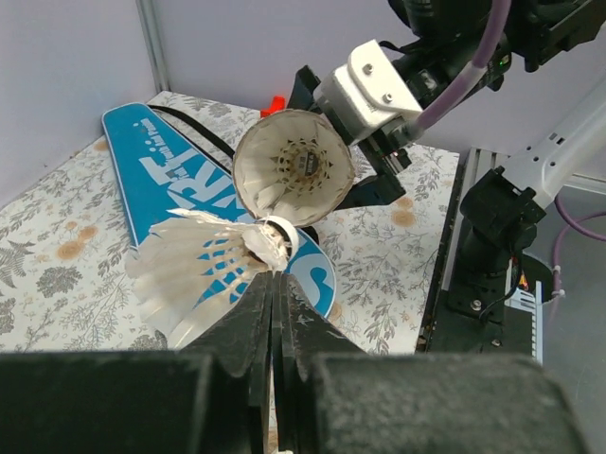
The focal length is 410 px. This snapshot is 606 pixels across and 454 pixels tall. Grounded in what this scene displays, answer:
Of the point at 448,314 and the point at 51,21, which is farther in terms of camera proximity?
the point at 51,21

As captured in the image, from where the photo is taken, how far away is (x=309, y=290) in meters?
0.548

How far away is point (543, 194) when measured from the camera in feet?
1.580

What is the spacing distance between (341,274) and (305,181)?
36.2cm

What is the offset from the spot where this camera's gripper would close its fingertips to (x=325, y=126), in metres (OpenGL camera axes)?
(0.021, 0.075, -0.075)

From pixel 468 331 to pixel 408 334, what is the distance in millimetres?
75

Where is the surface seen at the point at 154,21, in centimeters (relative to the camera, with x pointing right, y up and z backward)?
(-33.3, 46.2, -89.7)

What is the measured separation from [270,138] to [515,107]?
0.681m

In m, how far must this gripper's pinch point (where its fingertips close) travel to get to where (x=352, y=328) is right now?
0.403

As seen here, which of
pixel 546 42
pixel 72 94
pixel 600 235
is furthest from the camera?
pixel 72 94

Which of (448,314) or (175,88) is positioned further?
(175,88)

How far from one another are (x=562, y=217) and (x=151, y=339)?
2.101 ft

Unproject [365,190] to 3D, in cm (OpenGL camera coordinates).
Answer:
(4.6, 2.7, -30.9)

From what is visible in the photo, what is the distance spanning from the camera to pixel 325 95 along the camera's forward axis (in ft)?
0.780

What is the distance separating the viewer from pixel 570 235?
654 millimetres

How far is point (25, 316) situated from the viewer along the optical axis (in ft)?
1.710

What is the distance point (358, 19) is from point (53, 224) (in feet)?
2.118

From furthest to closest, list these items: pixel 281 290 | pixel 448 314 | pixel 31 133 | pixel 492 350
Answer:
1. pixel 31 133
2. pixel 448 314
3. pixel 492 350
4. pixel 281 290

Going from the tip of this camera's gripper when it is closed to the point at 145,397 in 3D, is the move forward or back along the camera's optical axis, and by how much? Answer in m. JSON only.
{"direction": "back", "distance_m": 0.118}

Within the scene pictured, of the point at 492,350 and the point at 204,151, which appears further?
the point at 204,151

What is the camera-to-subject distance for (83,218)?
0.661m

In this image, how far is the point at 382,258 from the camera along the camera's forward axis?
61.5 centimetres

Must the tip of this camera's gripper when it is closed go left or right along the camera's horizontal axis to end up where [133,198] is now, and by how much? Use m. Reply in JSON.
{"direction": "left", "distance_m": 0.277}

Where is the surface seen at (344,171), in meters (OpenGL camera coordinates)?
(0.023, 0.031, -0.229)

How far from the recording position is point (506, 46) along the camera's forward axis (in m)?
0.297

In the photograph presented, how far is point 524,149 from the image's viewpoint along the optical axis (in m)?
0.501

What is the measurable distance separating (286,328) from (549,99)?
0.809 metres
